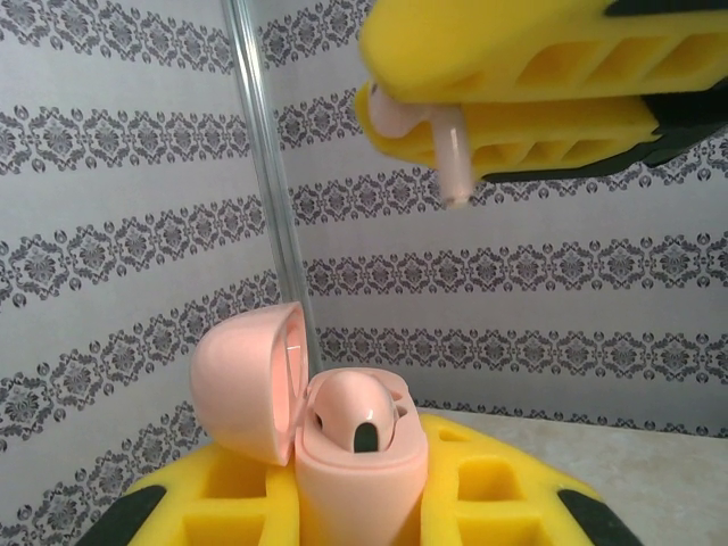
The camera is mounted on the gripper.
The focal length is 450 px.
**Question:** Does this frame include the pale pink charging case? (Y/N)
**Answer:** Y

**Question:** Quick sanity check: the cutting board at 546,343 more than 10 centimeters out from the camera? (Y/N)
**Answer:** I don't see the cutting board anywhere in the frame.

